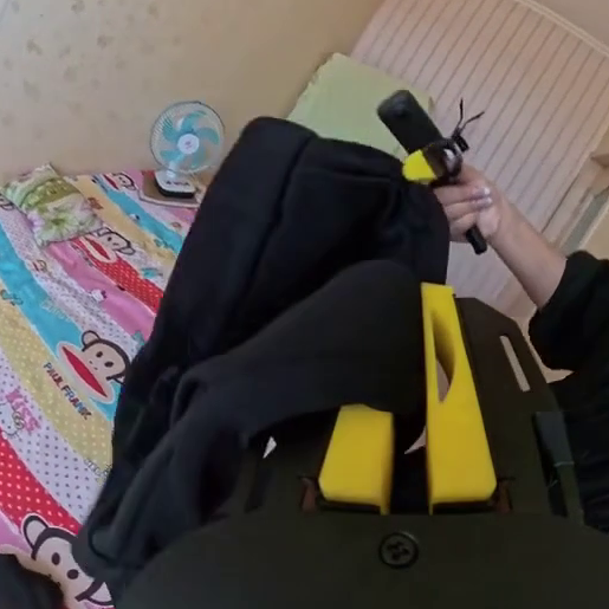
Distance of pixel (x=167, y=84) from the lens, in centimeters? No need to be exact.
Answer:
147
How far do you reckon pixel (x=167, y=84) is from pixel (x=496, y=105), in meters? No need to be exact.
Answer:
2.22
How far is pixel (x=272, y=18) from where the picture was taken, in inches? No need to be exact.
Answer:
62
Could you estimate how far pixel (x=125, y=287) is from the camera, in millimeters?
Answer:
1044
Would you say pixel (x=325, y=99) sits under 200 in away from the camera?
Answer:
yep
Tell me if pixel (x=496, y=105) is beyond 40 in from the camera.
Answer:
yep
